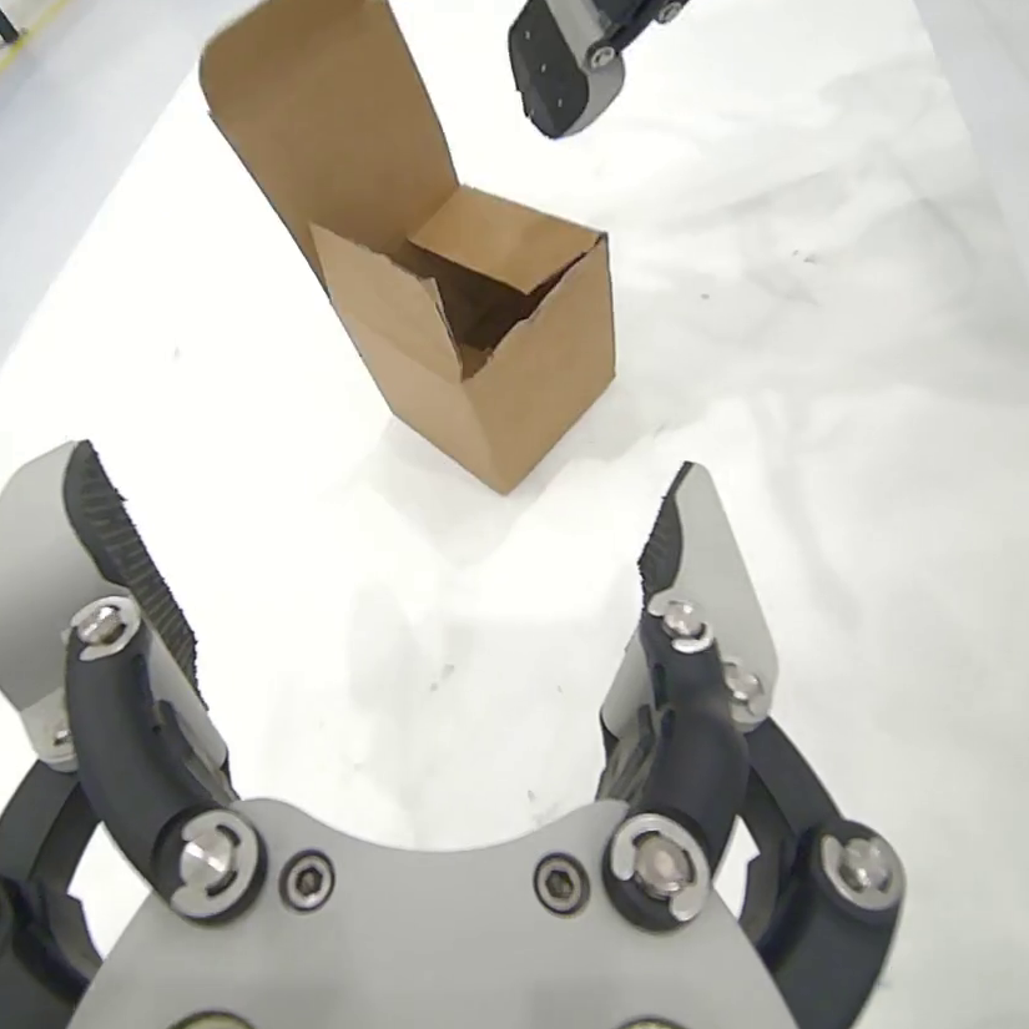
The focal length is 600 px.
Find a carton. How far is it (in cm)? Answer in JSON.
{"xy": [473, 302], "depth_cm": 29.0}
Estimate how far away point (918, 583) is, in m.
0.214
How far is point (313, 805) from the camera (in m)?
0.228
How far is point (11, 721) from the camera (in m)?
0.276
